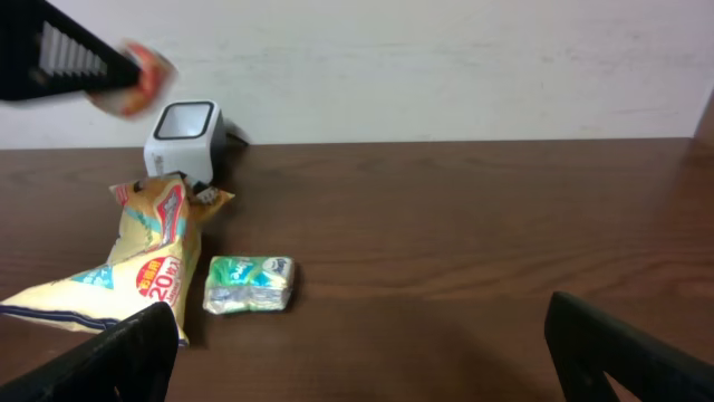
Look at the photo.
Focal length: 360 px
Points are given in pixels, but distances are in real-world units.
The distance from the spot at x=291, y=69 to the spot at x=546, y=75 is 39.8cm.
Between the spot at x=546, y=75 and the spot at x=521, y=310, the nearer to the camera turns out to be the spot at x=521, y=310.
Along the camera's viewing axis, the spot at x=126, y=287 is 26.5cm out.
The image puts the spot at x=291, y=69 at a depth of 56.0cm.
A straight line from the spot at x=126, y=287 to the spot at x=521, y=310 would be 31.5cm long.
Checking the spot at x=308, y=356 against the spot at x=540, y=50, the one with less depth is the spot at x=308, y=356.
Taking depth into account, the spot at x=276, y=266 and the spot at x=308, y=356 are 7.8cm apart.
